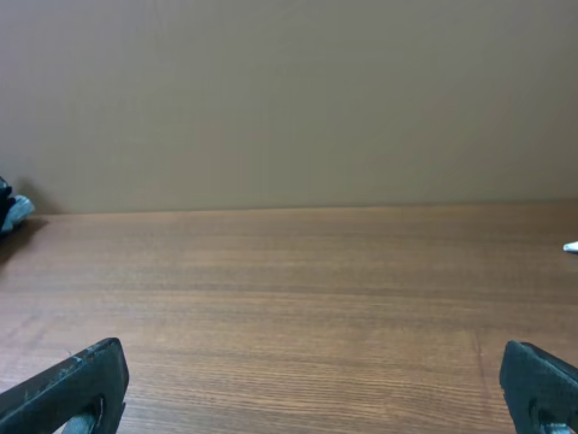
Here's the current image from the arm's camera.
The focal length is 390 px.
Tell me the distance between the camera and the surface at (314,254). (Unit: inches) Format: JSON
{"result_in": 20.0}
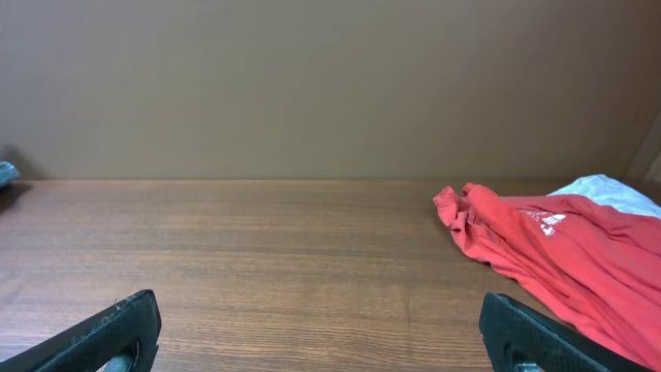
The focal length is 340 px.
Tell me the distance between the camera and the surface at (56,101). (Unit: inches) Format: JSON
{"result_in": 23.1}
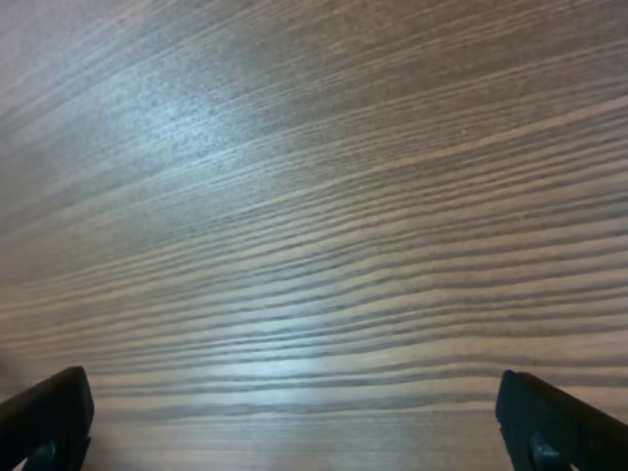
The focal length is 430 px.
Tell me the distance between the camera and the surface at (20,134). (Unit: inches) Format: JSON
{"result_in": 11.9}
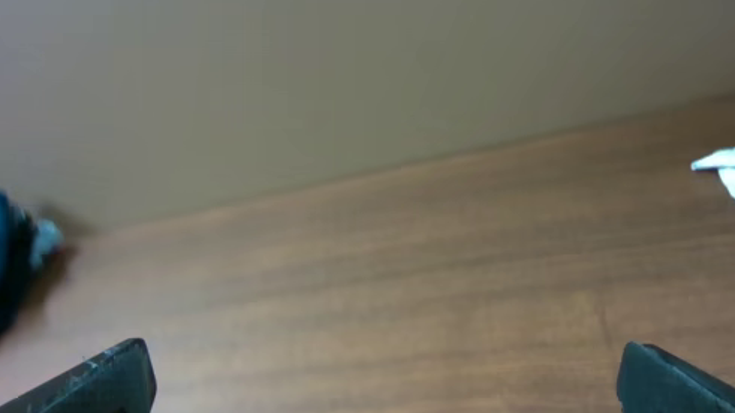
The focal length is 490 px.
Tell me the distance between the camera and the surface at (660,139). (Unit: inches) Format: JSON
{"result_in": 20.1}
